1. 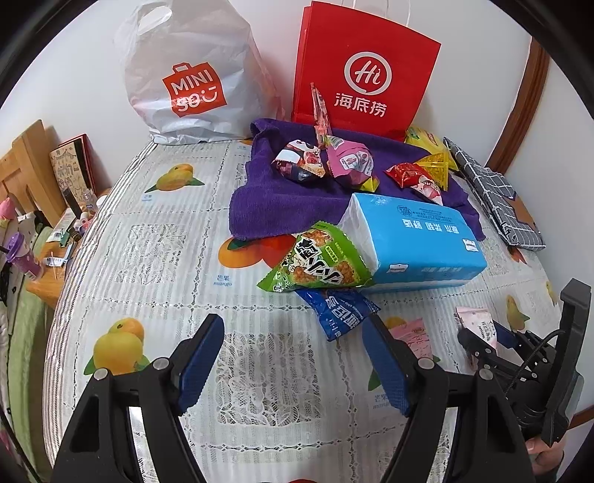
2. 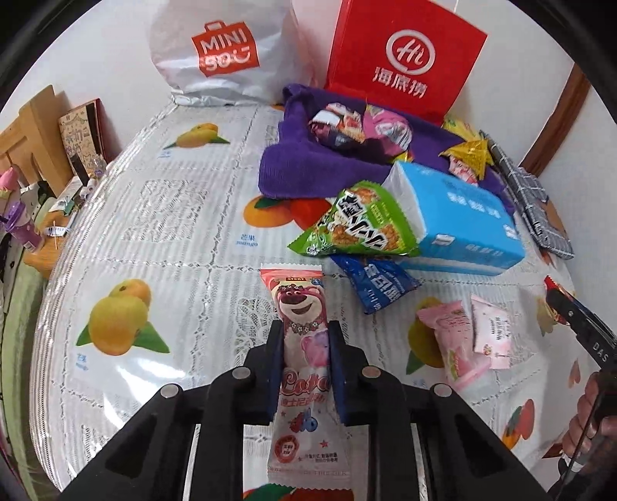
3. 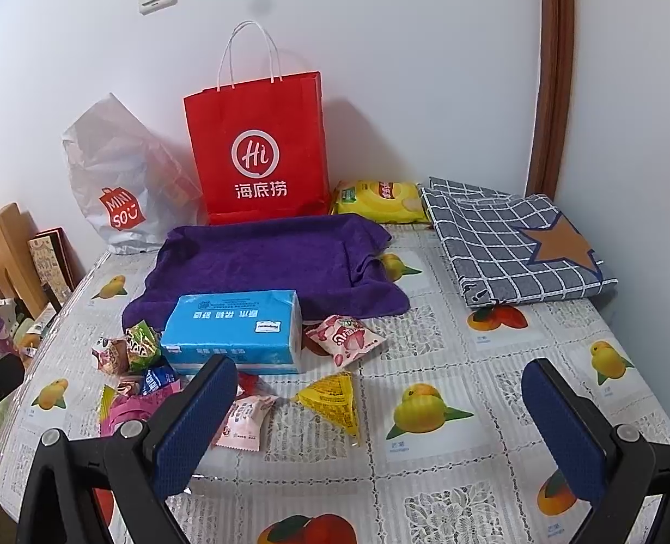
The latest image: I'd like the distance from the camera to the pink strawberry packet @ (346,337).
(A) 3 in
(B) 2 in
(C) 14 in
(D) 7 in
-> (C)
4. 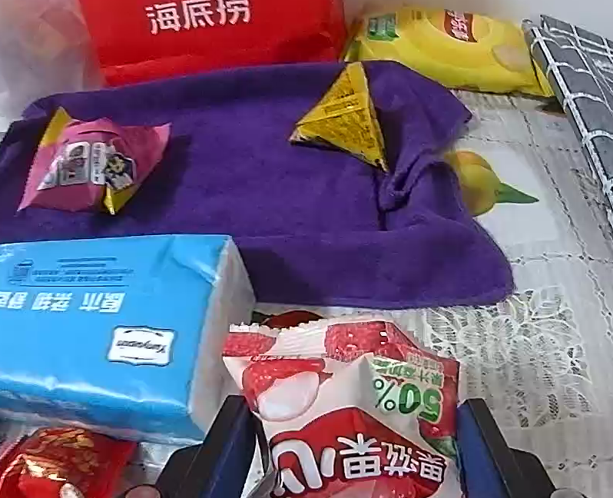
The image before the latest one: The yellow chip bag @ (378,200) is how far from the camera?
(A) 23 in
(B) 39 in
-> (A)
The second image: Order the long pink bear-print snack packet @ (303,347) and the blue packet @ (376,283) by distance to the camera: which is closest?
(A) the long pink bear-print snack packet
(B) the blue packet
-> (A)
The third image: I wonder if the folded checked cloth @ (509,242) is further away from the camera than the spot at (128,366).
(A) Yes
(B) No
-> (A)
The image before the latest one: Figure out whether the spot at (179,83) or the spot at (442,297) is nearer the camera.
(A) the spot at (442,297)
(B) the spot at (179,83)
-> (A)
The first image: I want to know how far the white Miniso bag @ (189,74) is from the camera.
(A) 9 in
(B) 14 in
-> (A)
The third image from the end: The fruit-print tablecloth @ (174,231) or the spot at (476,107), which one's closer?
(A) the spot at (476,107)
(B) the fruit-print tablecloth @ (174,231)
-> (B)
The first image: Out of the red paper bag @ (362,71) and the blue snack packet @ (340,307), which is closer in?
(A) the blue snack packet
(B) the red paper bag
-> (A)
